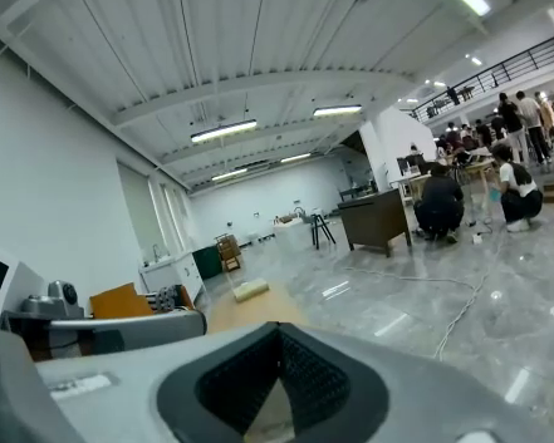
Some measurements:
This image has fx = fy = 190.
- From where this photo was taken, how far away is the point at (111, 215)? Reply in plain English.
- The point at (111, 215) sits about 5.8 feet away.
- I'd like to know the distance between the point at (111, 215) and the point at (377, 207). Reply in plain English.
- Roughly 9.8 feet in a straight line.
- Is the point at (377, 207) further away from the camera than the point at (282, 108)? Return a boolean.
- false
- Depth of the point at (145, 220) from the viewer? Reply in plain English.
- 9.6 feet or so.
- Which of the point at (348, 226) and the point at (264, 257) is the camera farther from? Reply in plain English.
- The point at (264, 257) lies farther out.
